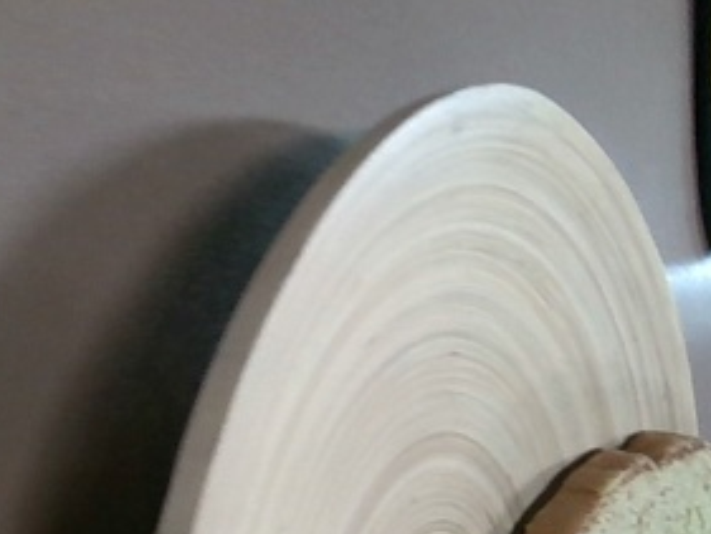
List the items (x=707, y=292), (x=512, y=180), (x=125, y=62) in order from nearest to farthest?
(x=125, y=62) → (x=512, y=180) → (x=707, y=292)

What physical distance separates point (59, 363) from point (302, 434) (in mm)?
51

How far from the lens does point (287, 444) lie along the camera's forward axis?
0.626 ft

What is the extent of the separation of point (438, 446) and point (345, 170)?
0.353ft

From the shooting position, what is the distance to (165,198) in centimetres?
21.2

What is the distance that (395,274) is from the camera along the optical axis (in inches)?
9.10

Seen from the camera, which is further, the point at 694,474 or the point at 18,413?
the point at 694,474

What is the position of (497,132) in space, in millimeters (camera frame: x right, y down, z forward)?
(33, -31, 250)

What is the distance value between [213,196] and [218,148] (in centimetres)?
1.2

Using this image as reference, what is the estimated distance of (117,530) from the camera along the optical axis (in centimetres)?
18.8

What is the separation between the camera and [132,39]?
8.16 inches

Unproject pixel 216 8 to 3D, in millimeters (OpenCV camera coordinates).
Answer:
(-33, -59, 233)

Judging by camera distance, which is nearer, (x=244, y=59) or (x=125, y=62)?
(x=125, y=62)

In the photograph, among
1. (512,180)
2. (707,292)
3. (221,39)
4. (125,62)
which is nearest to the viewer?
(125,62)

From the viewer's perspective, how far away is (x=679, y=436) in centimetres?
35.3

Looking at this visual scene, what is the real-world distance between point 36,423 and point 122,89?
0.072 m

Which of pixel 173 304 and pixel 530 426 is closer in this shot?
pixel 173 304

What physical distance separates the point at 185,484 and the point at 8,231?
0.060 m

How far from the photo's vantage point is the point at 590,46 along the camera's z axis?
1.492 ft

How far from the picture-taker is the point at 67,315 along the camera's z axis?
0.183 m

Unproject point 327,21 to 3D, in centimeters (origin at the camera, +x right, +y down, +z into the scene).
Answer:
(-0.9, -6.4, 27.5)

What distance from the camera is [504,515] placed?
0.304 meters

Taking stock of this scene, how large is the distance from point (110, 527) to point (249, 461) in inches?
1.55
